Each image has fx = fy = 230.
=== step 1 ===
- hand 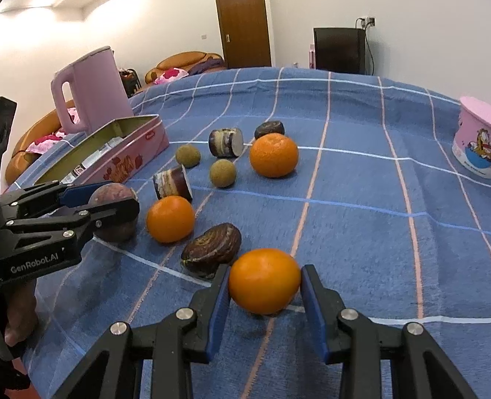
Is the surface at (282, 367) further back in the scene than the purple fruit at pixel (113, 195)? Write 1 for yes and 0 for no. 0
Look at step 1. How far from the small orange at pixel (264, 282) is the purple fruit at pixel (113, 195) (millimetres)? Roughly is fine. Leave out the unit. 135
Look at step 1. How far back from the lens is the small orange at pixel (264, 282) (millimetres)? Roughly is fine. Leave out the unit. 98
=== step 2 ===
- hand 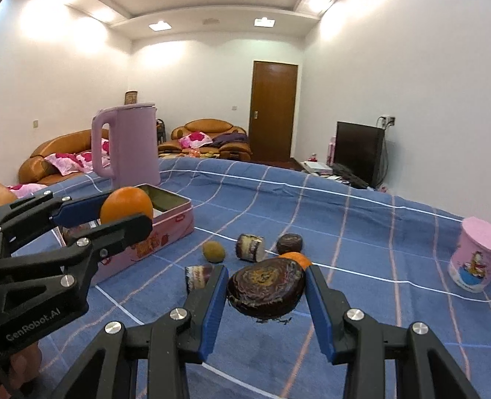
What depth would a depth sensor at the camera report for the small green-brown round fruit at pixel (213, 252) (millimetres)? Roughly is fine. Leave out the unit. 271
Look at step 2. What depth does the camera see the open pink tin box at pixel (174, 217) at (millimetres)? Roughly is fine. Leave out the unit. 307
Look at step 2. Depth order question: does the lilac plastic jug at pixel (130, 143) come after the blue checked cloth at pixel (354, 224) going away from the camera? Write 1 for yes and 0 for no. 1
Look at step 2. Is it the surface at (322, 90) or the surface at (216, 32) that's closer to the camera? surface at (322, 90)
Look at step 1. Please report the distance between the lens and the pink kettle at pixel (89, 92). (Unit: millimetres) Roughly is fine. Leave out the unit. 379
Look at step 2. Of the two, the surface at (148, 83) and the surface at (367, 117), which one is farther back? surface at (148, 83)
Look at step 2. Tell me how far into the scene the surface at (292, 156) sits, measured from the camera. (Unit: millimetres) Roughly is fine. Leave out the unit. 4607
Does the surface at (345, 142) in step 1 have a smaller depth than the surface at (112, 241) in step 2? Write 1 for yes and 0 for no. 0
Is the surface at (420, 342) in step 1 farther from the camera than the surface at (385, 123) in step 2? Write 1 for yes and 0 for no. 0
